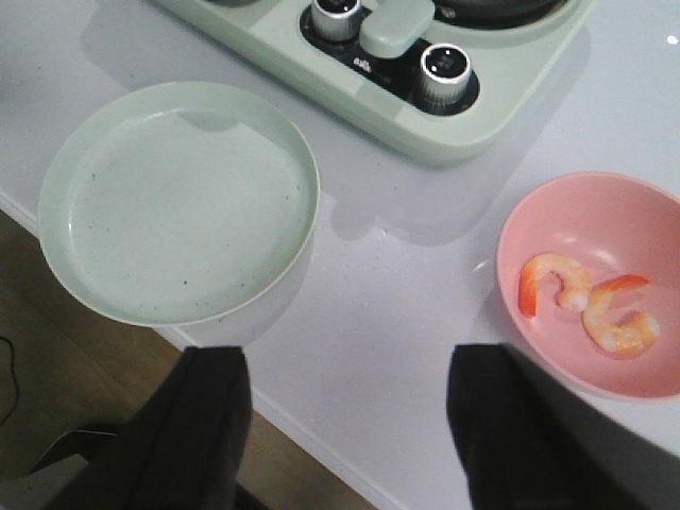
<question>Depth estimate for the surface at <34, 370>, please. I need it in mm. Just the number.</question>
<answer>1089</answer>
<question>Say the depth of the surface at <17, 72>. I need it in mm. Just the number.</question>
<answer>422</answer>
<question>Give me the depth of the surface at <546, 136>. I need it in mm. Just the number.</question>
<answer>404</answer>
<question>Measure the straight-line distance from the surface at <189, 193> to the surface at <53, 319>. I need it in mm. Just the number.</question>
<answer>933</answer>
